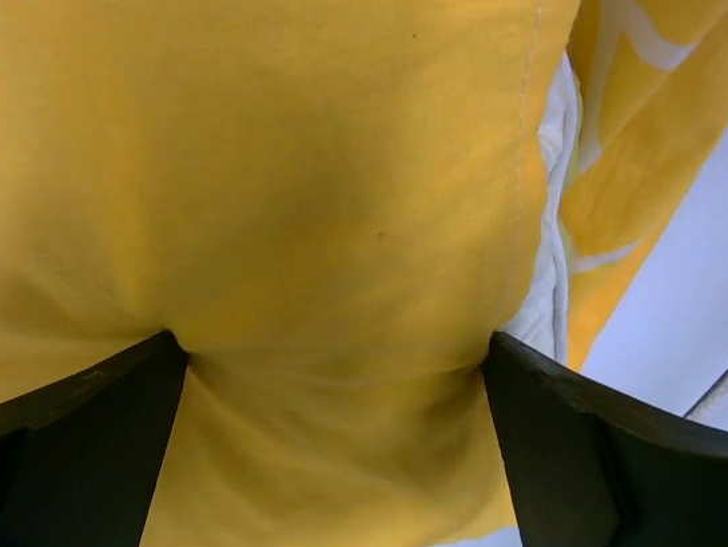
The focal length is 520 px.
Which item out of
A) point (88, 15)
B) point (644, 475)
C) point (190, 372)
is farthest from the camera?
point (190, 372)

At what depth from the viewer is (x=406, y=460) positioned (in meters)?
0.152

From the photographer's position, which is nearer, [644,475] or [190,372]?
[644,475]

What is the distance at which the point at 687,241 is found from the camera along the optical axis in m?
0.269

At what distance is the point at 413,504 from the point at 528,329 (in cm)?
6.5

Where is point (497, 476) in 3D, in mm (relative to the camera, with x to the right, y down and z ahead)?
(42, 63, 162)

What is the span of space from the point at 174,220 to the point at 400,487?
0.101 metres

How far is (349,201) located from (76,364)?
83 mm

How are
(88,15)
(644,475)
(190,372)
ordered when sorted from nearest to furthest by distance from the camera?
(644,475) < (88,15) < (190,372)

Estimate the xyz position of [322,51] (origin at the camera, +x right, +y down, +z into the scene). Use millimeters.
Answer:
(-8, -45, 104)

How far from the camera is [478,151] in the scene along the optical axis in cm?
11.8

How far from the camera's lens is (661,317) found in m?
0.291

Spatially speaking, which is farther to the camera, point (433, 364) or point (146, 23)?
point (433, 364)

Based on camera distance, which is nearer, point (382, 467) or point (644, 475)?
point (644, 475)

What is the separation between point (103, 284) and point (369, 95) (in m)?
0.077

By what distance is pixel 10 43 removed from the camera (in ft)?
0.331

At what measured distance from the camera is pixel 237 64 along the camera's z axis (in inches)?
4.11

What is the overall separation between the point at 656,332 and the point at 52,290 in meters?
0.297

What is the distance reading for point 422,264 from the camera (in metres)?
0.126

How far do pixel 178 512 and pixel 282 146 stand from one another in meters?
0.109

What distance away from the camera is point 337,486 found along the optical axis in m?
0.154

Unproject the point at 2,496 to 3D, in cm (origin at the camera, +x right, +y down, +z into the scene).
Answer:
(-5.1, 3.1, 7.1)

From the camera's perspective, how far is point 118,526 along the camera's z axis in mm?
105
